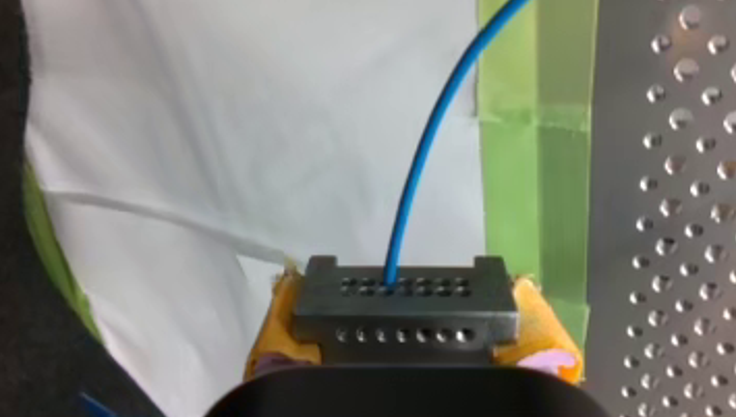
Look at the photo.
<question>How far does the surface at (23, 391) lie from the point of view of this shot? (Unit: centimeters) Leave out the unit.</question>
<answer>52.1</answer>
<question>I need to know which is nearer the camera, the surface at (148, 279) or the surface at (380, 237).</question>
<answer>surface at (380, 237)</answer>
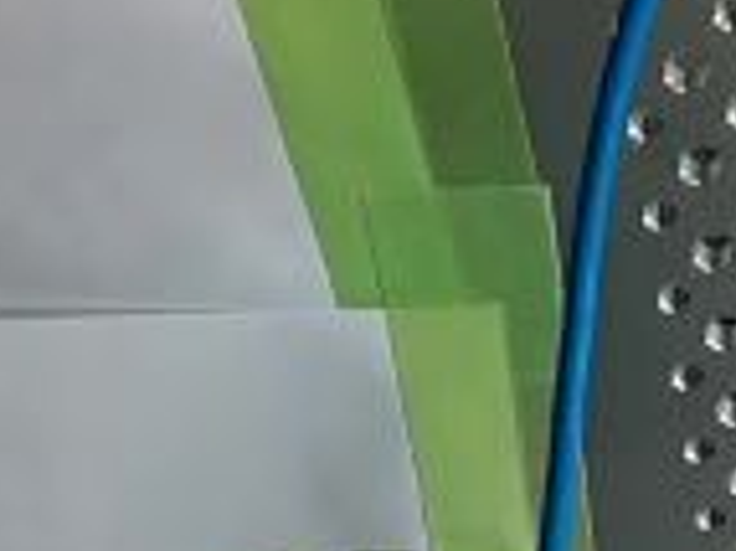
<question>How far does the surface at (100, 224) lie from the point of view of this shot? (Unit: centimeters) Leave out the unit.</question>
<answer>35.4</answer>
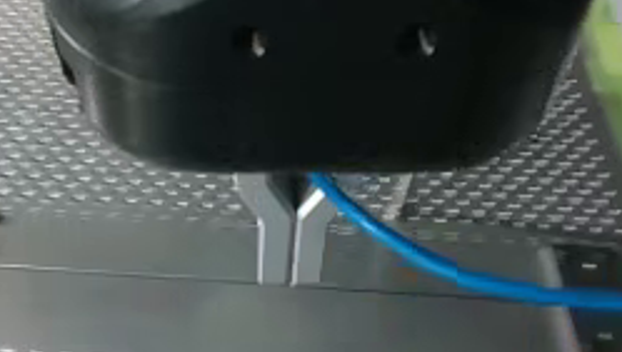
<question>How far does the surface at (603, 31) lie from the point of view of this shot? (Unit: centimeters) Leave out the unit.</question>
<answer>80.3</answer>
